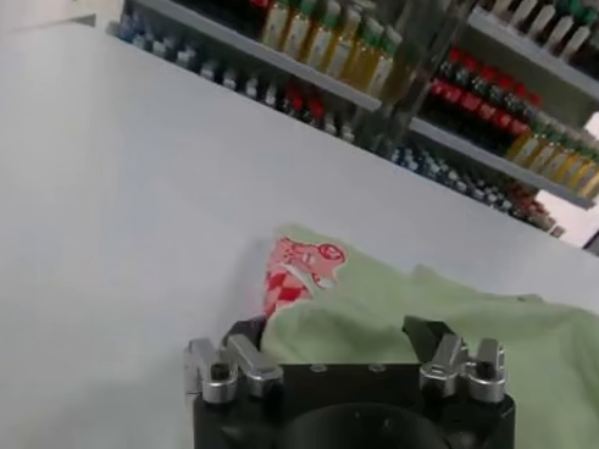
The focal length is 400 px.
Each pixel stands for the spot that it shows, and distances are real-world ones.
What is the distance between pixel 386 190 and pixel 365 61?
93.8 cm

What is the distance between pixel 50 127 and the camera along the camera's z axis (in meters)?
0.294

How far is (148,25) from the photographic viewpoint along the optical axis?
1402 millimetres

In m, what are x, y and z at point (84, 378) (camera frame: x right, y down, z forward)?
(-0.087, 0.063, 0.165)

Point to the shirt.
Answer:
(510, 355)

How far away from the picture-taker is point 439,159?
1574 millimetres

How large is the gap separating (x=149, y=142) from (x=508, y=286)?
37.6 cm

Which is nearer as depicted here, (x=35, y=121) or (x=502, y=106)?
(x=35, y=121)

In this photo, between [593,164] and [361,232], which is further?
[593,164]

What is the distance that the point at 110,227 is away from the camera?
24.0cm

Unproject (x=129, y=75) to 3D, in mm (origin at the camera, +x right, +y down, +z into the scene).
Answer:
(-176, -155, 427)

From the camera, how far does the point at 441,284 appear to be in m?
0.336

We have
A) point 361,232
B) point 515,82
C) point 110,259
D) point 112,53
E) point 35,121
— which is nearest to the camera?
point 110,259

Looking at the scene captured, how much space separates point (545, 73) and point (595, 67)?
10.08 inches

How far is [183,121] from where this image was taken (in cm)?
39.5

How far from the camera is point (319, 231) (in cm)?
33.5

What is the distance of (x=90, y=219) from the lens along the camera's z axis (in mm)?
239

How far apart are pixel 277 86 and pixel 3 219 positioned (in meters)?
1.359
